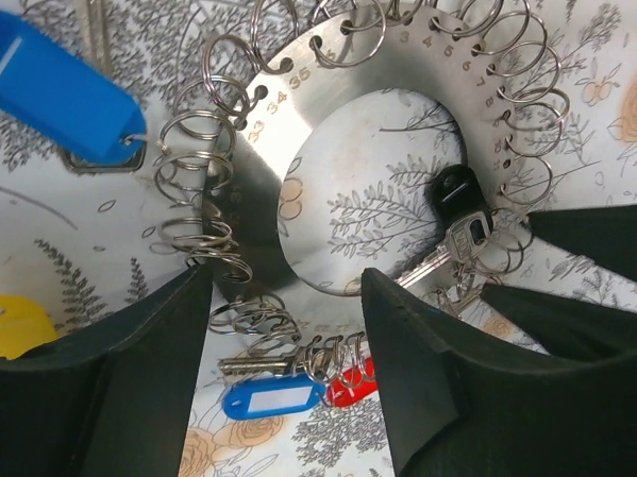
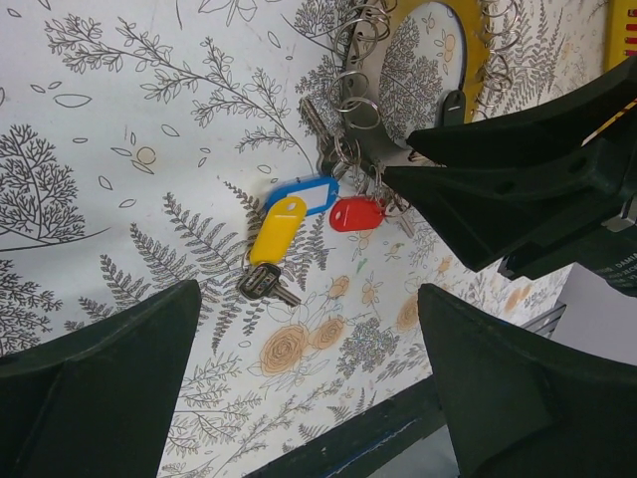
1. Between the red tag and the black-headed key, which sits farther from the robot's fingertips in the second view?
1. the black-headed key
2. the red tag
2.
